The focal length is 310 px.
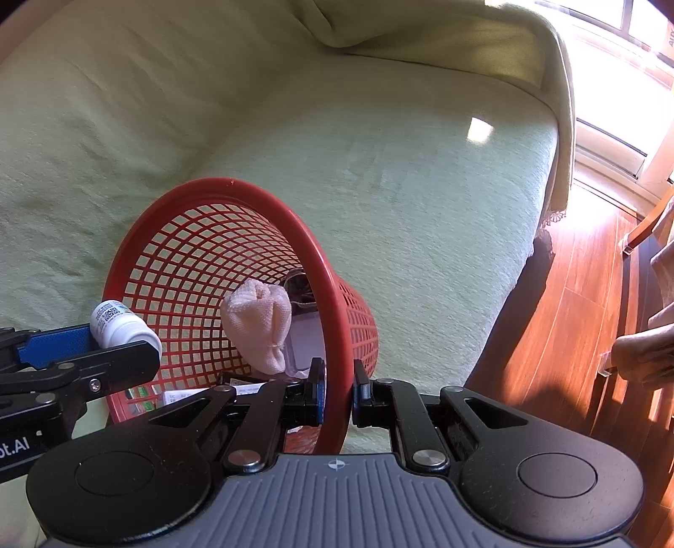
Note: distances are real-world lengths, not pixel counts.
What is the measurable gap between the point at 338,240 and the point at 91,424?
0.531m

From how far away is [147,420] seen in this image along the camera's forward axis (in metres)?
0.066

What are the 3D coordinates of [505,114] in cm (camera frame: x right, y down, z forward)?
(28.1, -29.7, 39.9)

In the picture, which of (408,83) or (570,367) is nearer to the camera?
(408,83)

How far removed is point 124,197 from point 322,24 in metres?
0.488

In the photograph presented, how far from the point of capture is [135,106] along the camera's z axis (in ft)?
1.094

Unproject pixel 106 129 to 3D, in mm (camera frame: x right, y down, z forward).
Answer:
(-331, -237, 314)

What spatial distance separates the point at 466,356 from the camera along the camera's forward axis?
318 mm

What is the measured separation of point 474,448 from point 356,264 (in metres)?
0.319

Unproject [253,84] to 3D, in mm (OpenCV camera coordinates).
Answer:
(-158, -400, 488)

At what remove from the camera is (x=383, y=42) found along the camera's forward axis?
46.8cm

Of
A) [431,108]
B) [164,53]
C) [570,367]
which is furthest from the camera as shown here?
[570,367]

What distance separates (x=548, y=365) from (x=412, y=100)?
0.689 m

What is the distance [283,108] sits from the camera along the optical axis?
0.502 meters

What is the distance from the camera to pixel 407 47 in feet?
1.488

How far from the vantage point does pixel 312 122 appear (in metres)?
0.472

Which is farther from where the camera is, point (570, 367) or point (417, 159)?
point (570, 367)

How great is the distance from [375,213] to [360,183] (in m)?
0.056

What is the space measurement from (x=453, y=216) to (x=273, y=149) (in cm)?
30.4

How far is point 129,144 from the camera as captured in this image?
1.183 ft

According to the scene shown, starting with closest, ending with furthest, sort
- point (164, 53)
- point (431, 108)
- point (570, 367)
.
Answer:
1. point (164, 53)
2. point (431, 108)
3. point (570, 367)

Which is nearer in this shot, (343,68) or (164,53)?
(164,53)

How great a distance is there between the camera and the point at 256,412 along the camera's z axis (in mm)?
75
